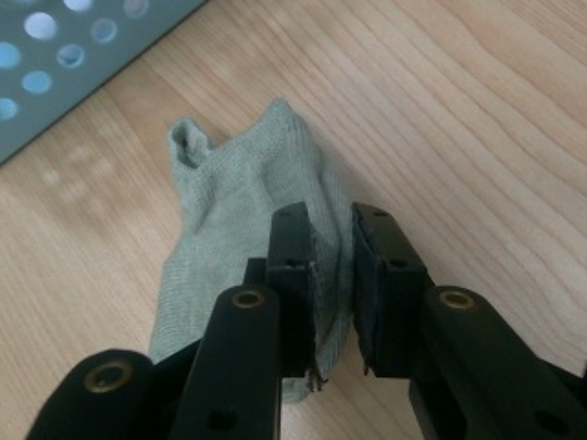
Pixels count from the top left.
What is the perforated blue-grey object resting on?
It is resting on a light wood-grain surface.

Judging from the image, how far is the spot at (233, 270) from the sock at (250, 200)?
around 2.1 cm

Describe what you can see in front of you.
A crumpled piece of grey-green knitted fabric, which looks like a sock, lies on a light wood-grain surface with my two black gripper fingers at its right side. In the top left corner is part of a blue-grey object with round holes, perhaps a basket.

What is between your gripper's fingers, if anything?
An edge of the grey-green knitted fabric

